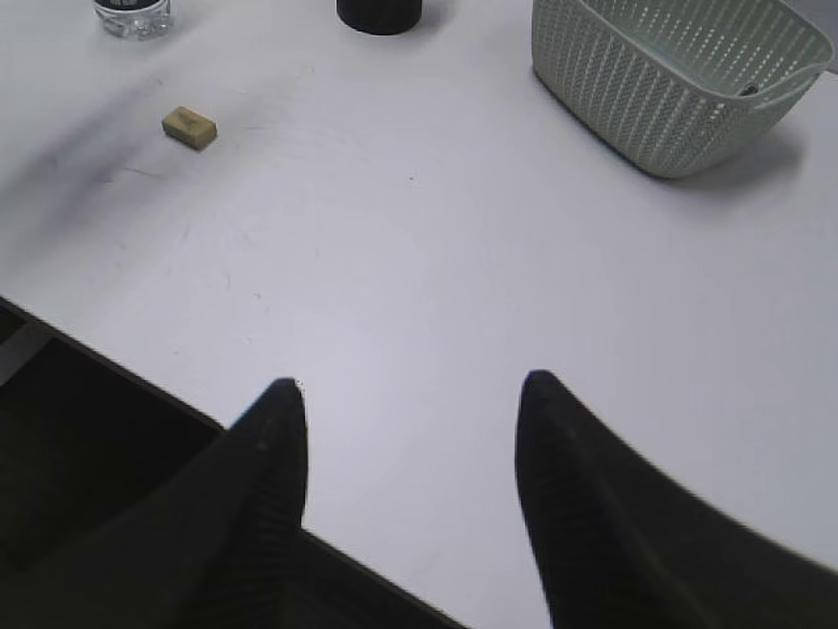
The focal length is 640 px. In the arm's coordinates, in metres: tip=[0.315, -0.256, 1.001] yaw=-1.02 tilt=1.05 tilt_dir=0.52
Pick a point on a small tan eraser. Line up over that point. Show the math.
Small tan eraser: at (185, 125)
Where the gripper would land: (389, 627)
Gap right in the image ≈ -0.147 m
Gap up in the image ≈ 0.322 m
Image right, in the arm's axes = (cos(yaw), sin(yaw)) = (cos(-1.02), sin(-1.02)) = (0.523, -0.852)
Image up, in the arm's axes = (-sin(yaw), cos(yaw)) = (0.852, 0.523)
Move = gap right × image right + gap up × image up = -0.147 × (0.523, -0.852) + 0.322 × (0.852, 0.523) = (0.197, 0.294) m
Goal = tip + move = (0.315, -0.256) + (0.197, 0.294) = (0.512, 0.038) m
Length of the move = √(0.197² + 0.294²) = 0.354 m
Lined up to begin with (within 0.02 m)? 0.354 ≥ 0.02, so no
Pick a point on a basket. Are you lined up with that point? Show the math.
Basket: at (678, 81)
Where the gripper would land: (389, 627)
Gap right in the image ≈ 0.186 m
Gap up in the image ≈ 0.303 m
Image right, in the arm's axes = (cos(yaw), sin(yaw)) = (cos(-1.02), sin(-1.02)) = (0.523, -0.852)
Image up, in the arm's axes = (-sin(yaw), cos(yaw)) = (0.852, 0.523)
Move = gap right × image right + gap up × image up = 0.186 × (0.523, -0.852) + 0.303 × (0.852, 0.523) = (0.355, 0.000) m
Goal = tip + move = (0.315, -0.256) + (0.355, 0.000) = (0.670, -0.256) m
Length of the move = √(0.355² + 0.000²) = 0.355 m
Lined up (within 0.02 m)? 0.355 ≥ 0.02, so no
